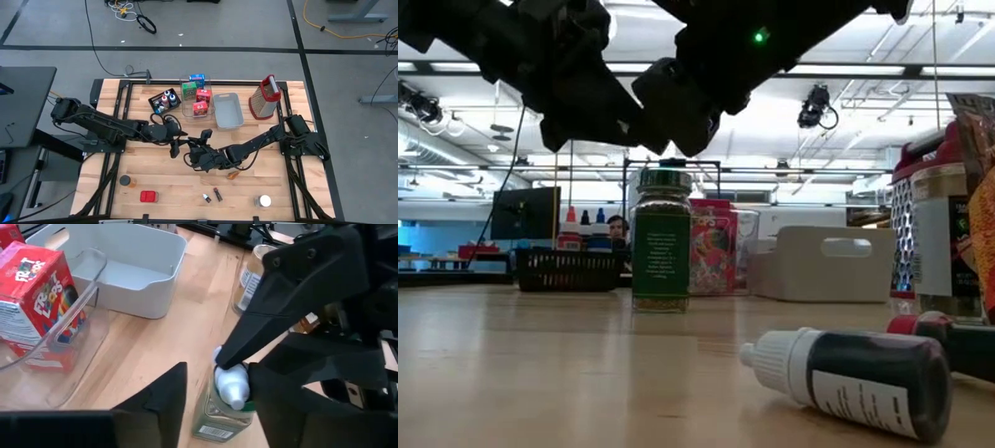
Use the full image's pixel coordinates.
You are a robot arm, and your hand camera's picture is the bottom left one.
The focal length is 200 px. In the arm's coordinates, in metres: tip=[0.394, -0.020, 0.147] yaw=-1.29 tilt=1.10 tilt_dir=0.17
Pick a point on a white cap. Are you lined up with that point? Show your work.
White cap: pixel (231, 387)
Where the gripper would land if lowered straight down: (219, 372)
Error right in the image ~ 0.003 m
Error up in the image ~ -0.011 m
Image right, in the arm's axes = (cos(yaw), sin(yaw)) = (cos(-1.29), sin(-1.29)) = (0.277, -0.961)
Image up, in the arm's axes = (-sin(yaw), cos(yaw)) = (0.961, 0.277)
Move = error right * image right + error up * image up = 0.003 * (0.277, -0.961) + (-0.011) * (0.961, 0.277) = (-0.010, -0.006) m
New position = tip + move = (0.394, -0.020) + (-0.010, -0.006) = (0.384, -0.026) m
Length of the move = sqrt((-0.010)**2 + (-0.006)**2) = 0.012 m
Lined up (within 0.02 m)? 0.012 < 0.02, so yes
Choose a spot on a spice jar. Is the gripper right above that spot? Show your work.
Spice jar: pixel (219, 417)
Where the gripper would land if lowered straight down: (219, 372)
Error right in the image ~ 0.020 m
Error up in the image ~ 0.004 m
Image right, in the arm's axes = (cos(yaw), sin(yaw)) = (cos(-1.29), sin(-1.29)) = (0.277, -0.961)
Image up, in the arm's axes = (-sin(yaw), cos(yaw)) = (0.961, 0.277)
Move = error right * image right + error up * image up = 0.020 * (0.277, -0.961) + 0.004 * (0.961, 0.277) = (0.009, -0.018) m
New position = tip + move = (0.394, -0.020) + (0.009, -0.018) = (0.403, -0.038) m
Length of the move = sqrt(0.009**2 + (-0.018)**2) = 0.02012 m
Lined up (within 0.02 m)? 0.02012 >= 0.02, so no
